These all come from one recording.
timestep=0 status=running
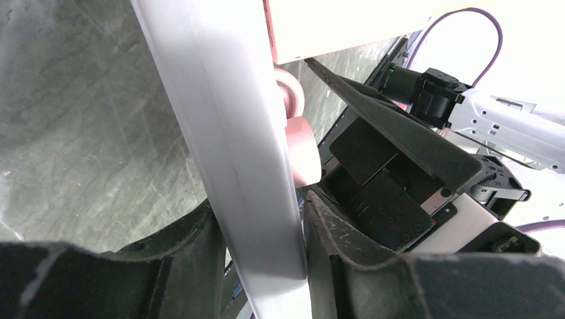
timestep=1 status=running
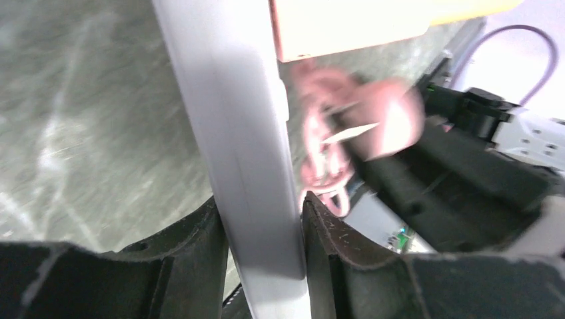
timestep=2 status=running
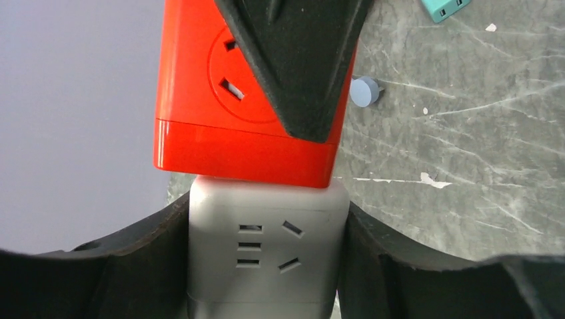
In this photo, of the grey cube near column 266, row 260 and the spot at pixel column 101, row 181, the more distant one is the spot at pixel column 101, row 181.
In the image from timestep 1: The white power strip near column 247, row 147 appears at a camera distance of 3.7 inches.
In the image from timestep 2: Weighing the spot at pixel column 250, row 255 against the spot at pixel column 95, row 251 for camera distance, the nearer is the spot at pixel column 95, row 251.
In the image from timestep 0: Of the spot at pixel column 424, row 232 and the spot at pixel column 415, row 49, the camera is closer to the spot at pixel column 424, row 232.
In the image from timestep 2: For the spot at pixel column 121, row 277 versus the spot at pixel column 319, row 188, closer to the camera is the spot at pixel column 121, row 277.
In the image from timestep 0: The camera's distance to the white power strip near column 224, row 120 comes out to 3.5 inches.
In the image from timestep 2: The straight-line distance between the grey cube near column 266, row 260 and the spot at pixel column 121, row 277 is 1.9 inches.
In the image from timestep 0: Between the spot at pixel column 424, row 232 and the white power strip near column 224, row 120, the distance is 5.8 inches.
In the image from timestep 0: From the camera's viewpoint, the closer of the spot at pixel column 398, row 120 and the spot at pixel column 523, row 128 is the spot at pixel column 398, row 120.
